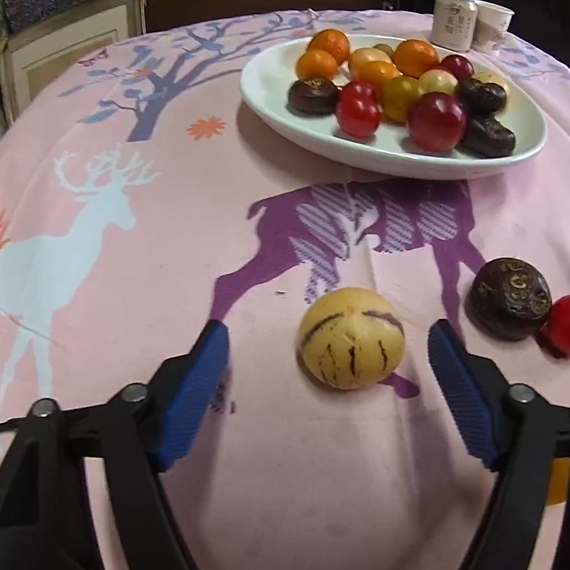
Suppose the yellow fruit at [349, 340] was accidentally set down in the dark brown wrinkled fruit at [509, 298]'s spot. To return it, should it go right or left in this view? Left.
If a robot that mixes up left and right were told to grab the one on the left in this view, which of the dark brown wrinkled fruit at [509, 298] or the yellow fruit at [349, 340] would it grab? The dark brown wrinkled fruit.
